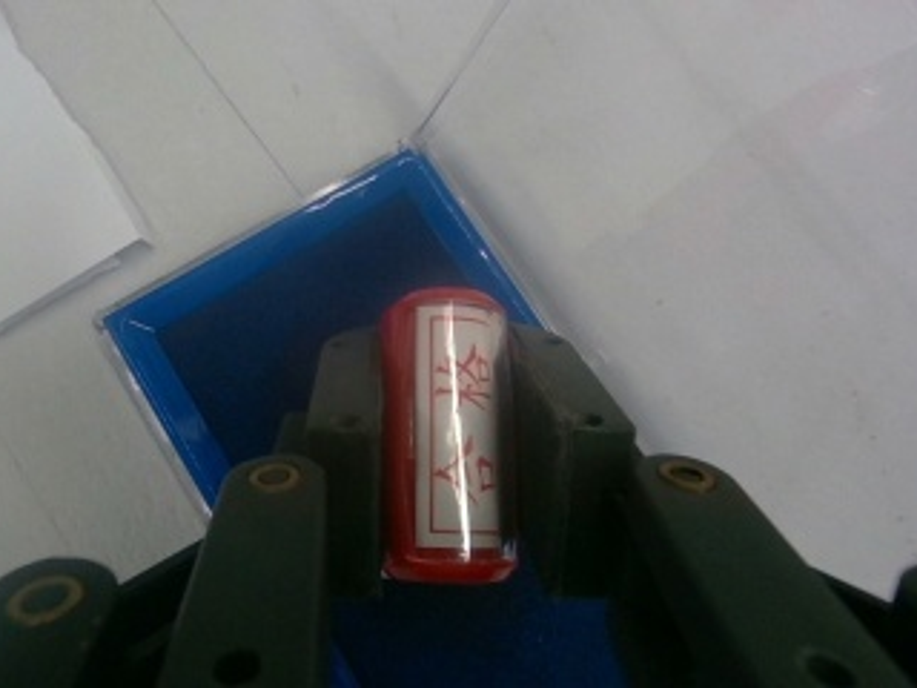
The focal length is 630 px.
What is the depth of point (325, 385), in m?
0.086
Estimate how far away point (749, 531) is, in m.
0.061
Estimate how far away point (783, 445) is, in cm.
15.6
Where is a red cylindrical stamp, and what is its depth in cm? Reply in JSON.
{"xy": [448, 474], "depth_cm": 8.7}
